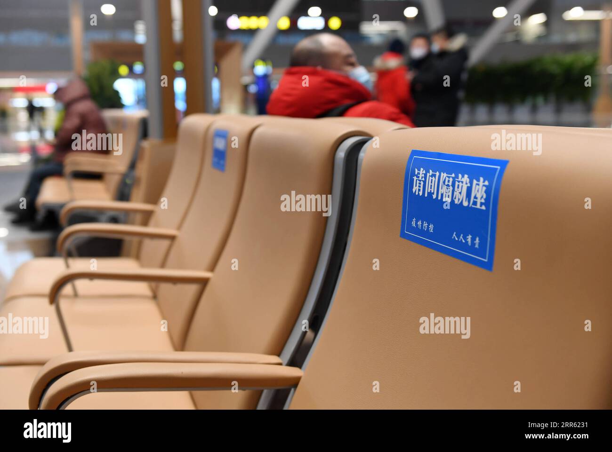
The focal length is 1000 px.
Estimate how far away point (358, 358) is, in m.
1.746
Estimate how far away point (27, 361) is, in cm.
245.0
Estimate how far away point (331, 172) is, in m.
1.934
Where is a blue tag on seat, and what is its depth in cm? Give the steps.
Pixel: (452, 204)
Endpoints: (428, 152), (483, 268)
Size in the image = sqrt((483 - 428)^2 + (268 - 152)^2) = 128 px
Actual size ≈ 20.1 cm
Distance from the camera = focal length * actual size / size in the image = 1000 * 20.1 / 128 = 157.0 cm
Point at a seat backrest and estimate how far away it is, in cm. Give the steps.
Pixel: (268, 246)
Endpoints: (214, 405), (312, 119)
Size in the image = sqrt((312 - 214)^2 + (405 - 119)^2) = 302 px
Actual size ≈ 63.7 cm
Distance from the camera = focal length * actual size / size in the image = 1000 * 63.7 / 302 = 210.9 cm
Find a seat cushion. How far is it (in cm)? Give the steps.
Pixel: (52, 267)
Endpoints: (12, 278), (150, 287)
Size in the image = sqrt((150 - 12)^2 + (287 - 278)^2) = 138 px
Actual size ≈ 44.0 cm
Distance from the camera = focal length * actual size / size in the image = 1000 * 44.0 / 138 = 318.8 cm
